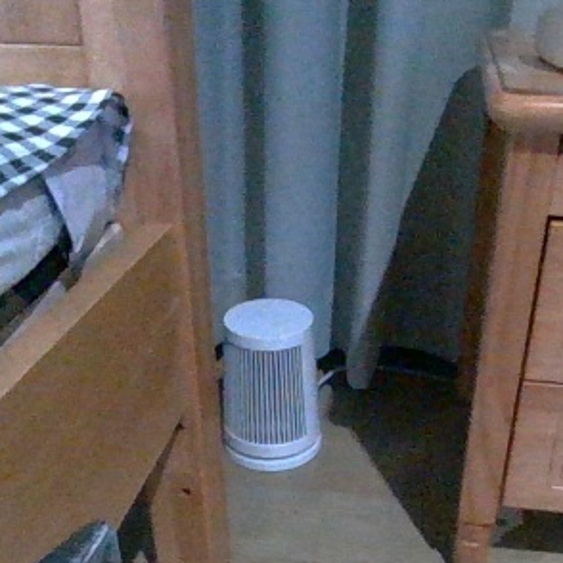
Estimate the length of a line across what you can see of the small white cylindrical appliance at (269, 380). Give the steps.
Physical size ≈ 21.4 cm
Edge pixels: (266, 299), (274, 469)
Size in pixels = sqrt((274 - 266)^2 + (469 - 299)^2) = 170 px
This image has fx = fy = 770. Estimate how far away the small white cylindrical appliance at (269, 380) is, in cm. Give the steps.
Distance from the camera = focal length * physical size / size in pixels = 770 * 21.4 / 170 = 96.9 cm
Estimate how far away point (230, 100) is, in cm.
89.7
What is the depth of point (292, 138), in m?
0.892
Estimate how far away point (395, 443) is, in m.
1.024
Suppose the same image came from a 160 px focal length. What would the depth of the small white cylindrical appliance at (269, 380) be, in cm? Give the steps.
Distance from the camera = focal length * physical size / size in pixels = 160 * 21.4 / 170 = 20.1 cm
